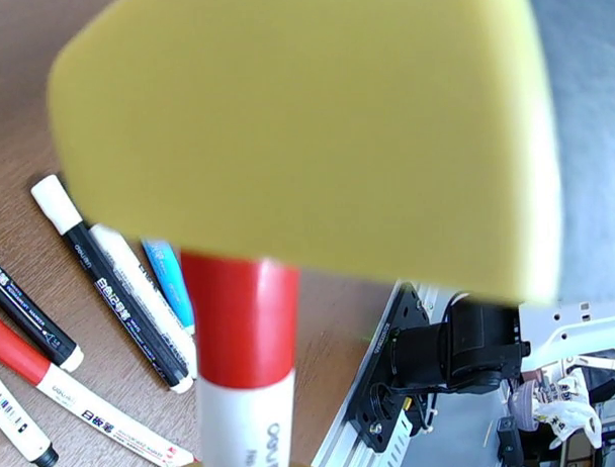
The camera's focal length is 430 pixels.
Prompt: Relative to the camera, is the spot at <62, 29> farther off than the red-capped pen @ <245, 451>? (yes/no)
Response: yes

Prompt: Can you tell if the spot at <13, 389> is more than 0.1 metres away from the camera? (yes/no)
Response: yes

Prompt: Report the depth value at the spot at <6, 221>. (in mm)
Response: 181 millimetres

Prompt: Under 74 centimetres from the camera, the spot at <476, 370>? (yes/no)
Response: yes

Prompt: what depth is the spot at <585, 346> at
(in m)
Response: 0.301 metres

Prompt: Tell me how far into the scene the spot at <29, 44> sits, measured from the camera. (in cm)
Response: 21.3 centimetres

